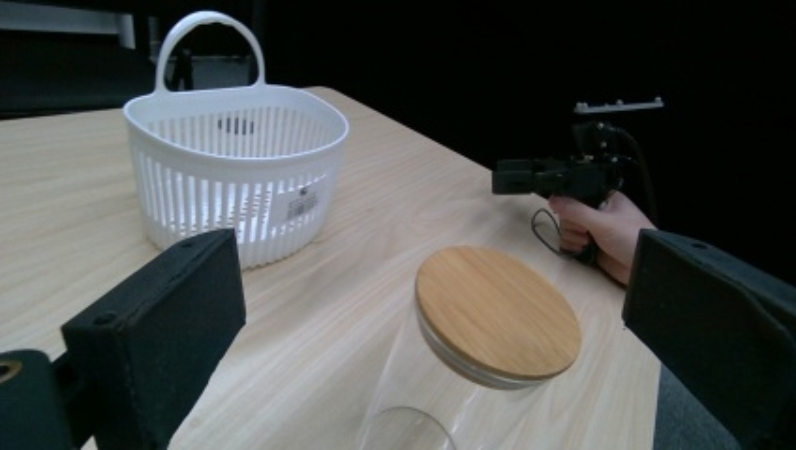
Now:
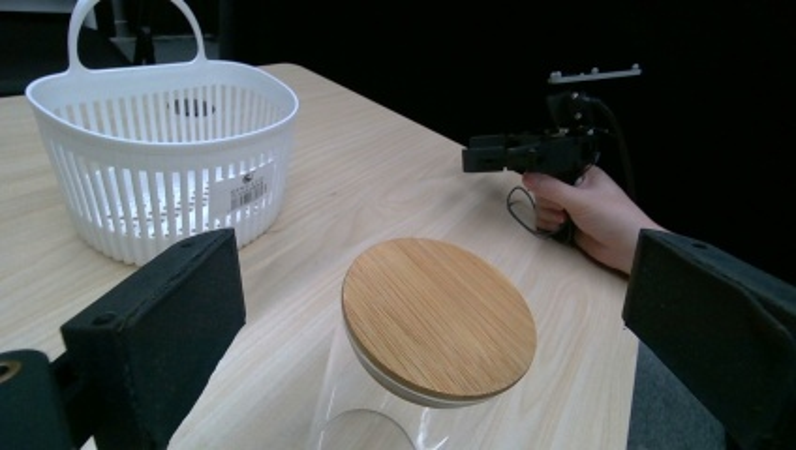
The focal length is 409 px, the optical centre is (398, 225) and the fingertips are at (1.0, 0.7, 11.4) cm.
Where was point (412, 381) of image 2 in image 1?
[481, 361]
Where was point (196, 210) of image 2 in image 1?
[257, 218]
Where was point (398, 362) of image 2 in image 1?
[468, 346]
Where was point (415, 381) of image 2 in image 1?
[484, 361]
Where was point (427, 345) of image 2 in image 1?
[490, 334]
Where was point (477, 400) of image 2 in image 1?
[535, 381]
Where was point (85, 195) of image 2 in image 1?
[163, 202]
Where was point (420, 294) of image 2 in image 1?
[480, 292]
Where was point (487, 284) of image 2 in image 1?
[535, 287]
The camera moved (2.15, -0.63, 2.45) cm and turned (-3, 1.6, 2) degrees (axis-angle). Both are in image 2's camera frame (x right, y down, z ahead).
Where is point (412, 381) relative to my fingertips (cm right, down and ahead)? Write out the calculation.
In image 1: (481, 361)
Lens distortion: small
With the camera's turn undone = (481, 361) rotated by (3, -1.6, -2) degrees = (472, 334)
Parallax in x = 472 − 412 = 60 px
Pixels from centre = 472 − 398 = 74 px
Depth = (focal length × move right − pixels from centre × move ahead) / parallax = (409 × 2.15 − 74 × 2.45) / 60 = (879.35 − 181.3) / 60 = 698.05 / 60 = 11.6 cm
Right of the camera = (x − centre x) × depth / focal length = (412 − 398) × 11.6 / 409 = 0.4 cm
Down from the camera = (y − centre y) × depth / focal length = (381 − 225) × 11.6 / 409 = 4.4 cm
From the fingertips = (right, down, depth) − fingertips = (0.4, 4.4, 11.6) − (1.0, 0.7, 11.4) = (-0.6, 3.7, 0.2) cm
Between the fingers? no
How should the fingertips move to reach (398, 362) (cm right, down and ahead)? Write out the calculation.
In image 1: (468, 346)
Lens distortion: small
With the camera's turn undone = (468, 346) rotated by (3, -1.6, -2) degrees = (459, 320)
Parallax in x = 459 − 398 = 61 px
Pixels from centre = 459 − 398 = 61 px
Depth = (focal length × move right − pixels from centre × move ahead) / parallax = (409 × 2.15 − 61 × 2.45) / 61 = (879.35 − 149.45) / 61 = 729.9 / 61 = 12.0 cm
Right of the camera = (x − centre x) × depth / focal length = (398 − 398) × 12.0 / 409 = 0.0 cm
Down from the camera = (y − centre y) × depth / focal length = (362 − 225) × 12.0 / 409 = 4.0 cm
From the fingertips = (right, down, depth) − fingertips = (0.0, 4.0, 12.0) − (1.0, 0.7, 11.4) = (-1.0, 3.3, 0.6) cm
Between the fingers? no
